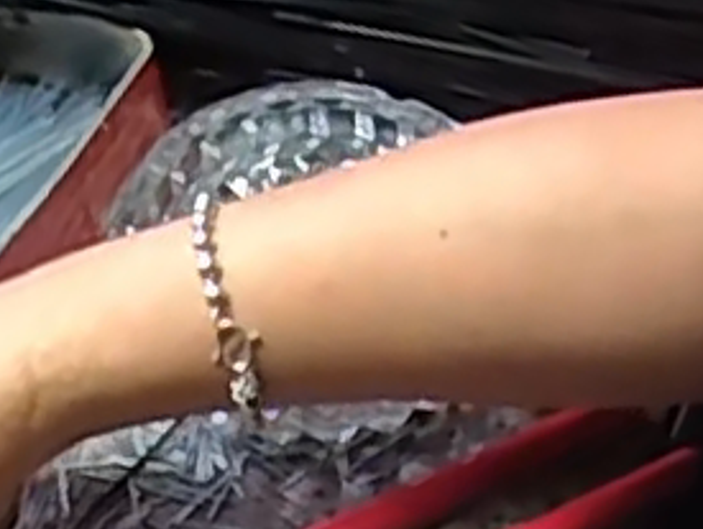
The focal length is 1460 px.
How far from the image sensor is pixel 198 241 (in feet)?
1.080

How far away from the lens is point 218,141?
0.474 metres

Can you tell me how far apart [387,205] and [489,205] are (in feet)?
0.079

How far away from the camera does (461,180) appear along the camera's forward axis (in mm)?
320

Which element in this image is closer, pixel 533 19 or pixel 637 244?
pixel 637 244

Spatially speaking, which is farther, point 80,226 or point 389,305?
point 80,226

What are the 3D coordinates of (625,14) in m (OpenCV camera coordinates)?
(0.086, -0.079, 0.455)

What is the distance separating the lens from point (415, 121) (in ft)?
1.533

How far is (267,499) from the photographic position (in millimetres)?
408

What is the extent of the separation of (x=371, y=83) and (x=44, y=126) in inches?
4.06

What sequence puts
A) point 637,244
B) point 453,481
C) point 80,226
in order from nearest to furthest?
1. point 637,244
2. point 453,481
3. point 80,226

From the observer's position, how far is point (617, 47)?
1.512 ft

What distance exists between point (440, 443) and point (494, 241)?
4.55 inches

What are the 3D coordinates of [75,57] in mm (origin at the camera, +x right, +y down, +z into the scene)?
(-91, -69, 504)

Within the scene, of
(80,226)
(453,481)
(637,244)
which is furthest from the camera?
(80,226)

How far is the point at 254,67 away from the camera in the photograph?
1.573ft

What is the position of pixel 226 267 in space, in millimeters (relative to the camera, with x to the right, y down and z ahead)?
(-27, 1, 327)

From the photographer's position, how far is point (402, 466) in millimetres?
415

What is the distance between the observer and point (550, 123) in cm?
32.6

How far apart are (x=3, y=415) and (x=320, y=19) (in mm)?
191

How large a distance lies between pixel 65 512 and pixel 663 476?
0.163 metres

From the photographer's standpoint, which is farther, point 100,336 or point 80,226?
point 80,226

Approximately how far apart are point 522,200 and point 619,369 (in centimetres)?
4.8
